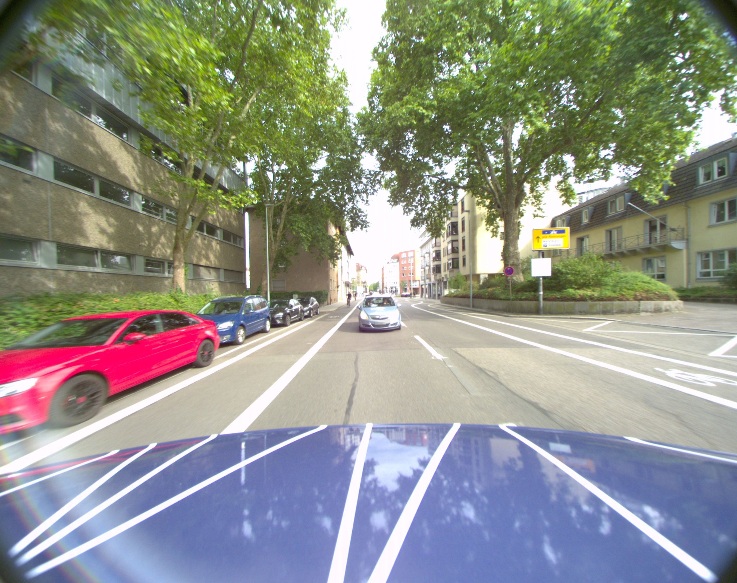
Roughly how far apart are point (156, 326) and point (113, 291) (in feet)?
42.8

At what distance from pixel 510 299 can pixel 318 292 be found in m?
18.7

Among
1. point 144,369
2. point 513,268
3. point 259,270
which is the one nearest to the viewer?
point 144,369

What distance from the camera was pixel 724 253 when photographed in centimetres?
1724

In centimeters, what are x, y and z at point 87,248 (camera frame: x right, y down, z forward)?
(-1369, -224, 1253)

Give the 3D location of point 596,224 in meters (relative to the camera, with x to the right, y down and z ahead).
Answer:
(23.23, -7.09, 26.47)

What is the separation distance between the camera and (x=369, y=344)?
860 cm

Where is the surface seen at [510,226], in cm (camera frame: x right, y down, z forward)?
(1052, -505, 1937)

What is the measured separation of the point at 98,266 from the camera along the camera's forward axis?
523 inches

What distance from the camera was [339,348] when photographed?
7.93m

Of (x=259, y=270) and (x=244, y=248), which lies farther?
(x=259, y=270)

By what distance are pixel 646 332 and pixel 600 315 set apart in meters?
3.83

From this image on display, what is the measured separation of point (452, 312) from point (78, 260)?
24.7m

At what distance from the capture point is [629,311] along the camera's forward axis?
12902 millimetres

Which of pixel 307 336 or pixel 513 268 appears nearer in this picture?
pixel 307 336

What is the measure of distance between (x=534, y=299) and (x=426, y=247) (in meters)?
46.2

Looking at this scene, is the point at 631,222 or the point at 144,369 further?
the point at 631,222

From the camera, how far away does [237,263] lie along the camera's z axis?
26.6 metres

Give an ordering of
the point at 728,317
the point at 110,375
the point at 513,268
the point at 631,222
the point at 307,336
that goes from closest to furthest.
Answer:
the point at 110,375 → the point at 307,336 → the point at 728,317 → the point at 513,268 → the point at 631,222

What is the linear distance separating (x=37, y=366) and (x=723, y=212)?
3161cm

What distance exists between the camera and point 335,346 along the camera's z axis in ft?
27.1

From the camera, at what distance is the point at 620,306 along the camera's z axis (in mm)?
13016

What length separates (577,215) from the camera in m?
30.1
